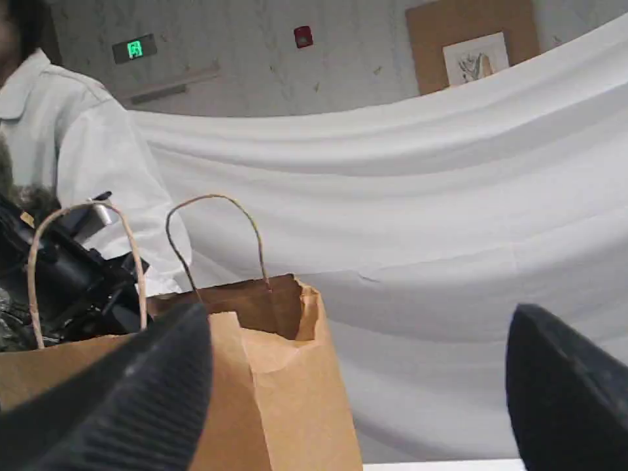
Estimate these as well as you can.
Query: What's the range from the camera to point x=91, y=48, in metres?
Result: 4.737 m.
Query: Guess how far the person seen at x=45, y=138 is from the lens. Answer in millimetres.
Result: 985 mm.
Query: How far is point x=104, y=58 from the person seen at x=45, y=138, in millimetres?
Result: 4090 mm.
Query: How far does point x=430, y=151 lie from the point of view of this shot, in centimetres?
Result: 120.5 cm.
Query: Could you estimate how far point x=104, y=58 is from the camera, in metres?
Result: 4.704 m.
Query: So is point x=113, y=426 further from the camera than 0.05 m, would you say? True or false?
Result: True.
